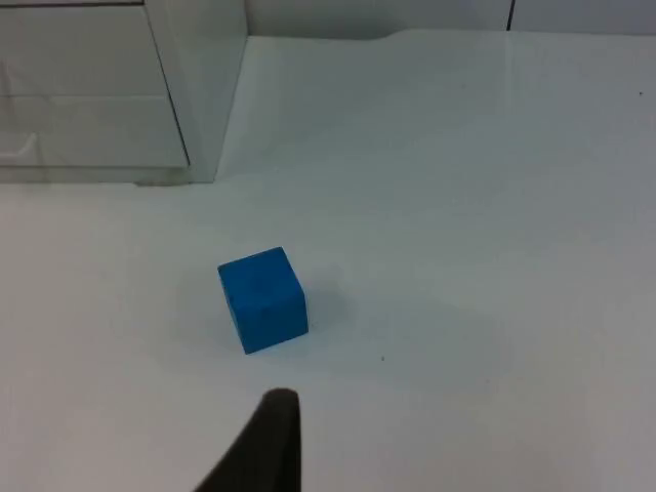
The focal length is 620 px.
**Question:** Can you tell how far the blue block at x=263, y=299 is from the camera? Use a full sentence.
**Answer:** From where the picture was taken, the blue block at x=263, y=299 is about 16.6 in away.

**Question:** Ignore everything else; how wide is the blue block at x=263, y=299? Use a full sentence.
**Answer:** Side to side, the width of the blue block at x=263, y=299 is about 2.0 in.

